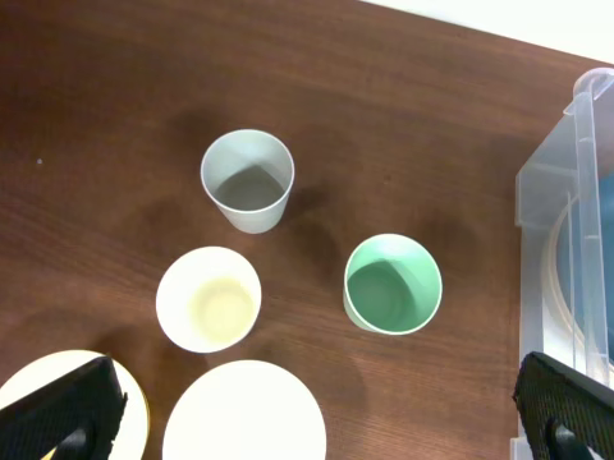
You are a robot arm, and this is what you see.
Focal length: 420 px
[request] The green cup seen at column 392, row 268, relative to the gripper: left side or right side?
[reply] Right!
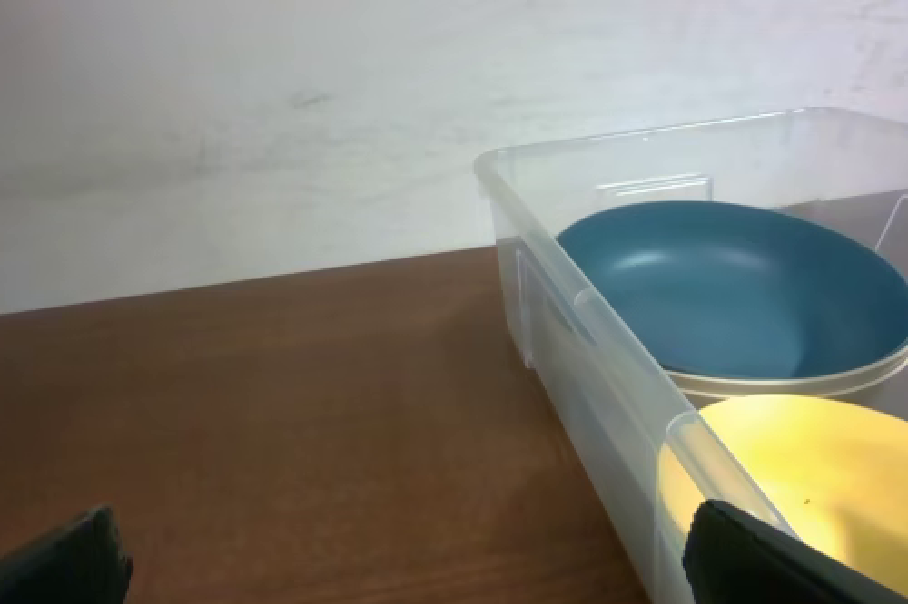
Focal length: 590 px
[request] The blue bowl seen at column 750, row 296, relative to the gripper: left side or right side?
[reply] Right!
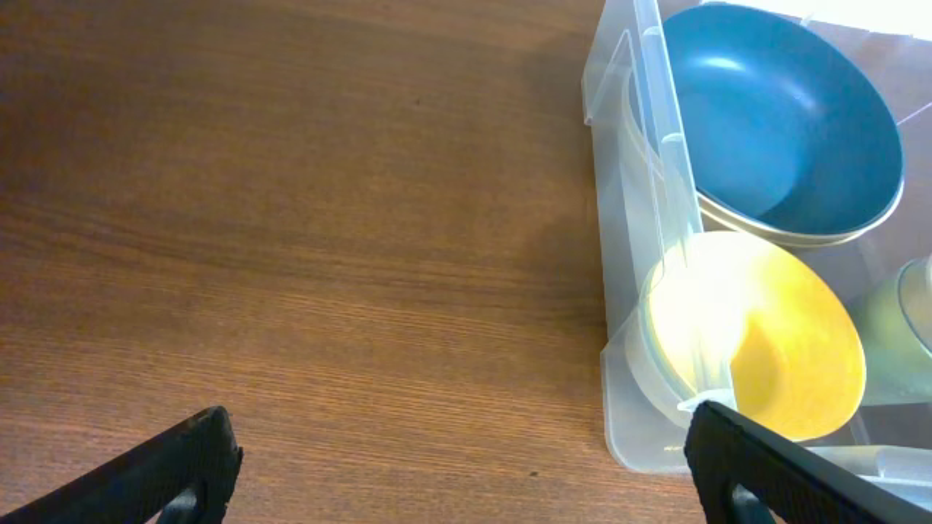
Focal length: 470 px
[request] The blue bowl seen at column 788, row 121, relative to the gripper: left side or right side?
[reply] Right!
